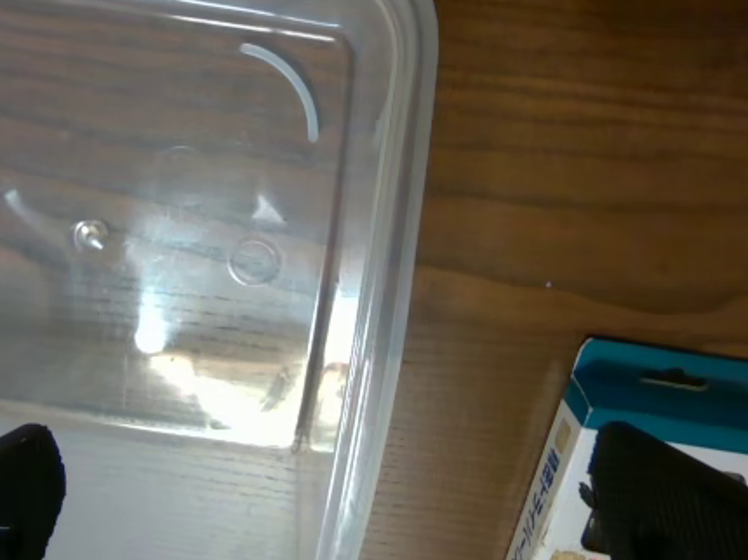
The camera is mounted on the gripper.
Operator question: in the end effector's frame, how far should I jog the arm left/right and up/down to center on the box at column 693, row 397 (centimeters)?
Right: 13.8 cm, down: 5.8 cm.
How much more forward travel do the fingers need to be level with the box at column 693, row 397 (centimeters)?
About 9.5 cm.
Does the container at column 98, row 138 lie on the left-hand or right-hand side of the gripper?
Left.
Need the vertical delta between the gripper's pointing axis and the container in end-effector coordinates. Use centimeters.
Up: 3.0 cm.
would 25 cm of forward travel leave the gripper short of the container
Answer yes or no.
No.
